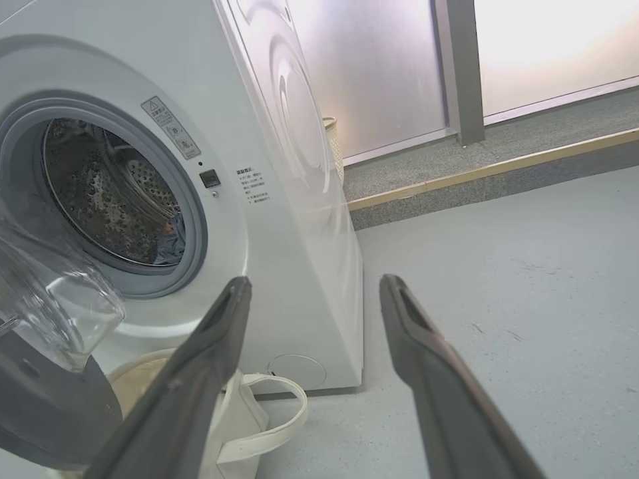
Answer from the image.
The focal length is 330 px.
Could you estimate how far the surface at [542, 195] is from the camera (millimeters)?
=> Estimated at 1031 mm.
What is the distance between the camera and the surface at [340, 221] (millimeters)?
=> Depth: 768 mm.
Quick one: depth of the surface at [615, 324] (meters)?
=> I'd estimate 0.603 m.
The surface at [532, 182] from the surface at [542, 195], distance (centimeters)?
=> Approximately 6.2 cm.
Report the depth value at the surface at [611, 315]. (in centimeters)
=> 62.2 cm.
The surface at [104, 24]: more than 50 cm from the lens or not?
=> no
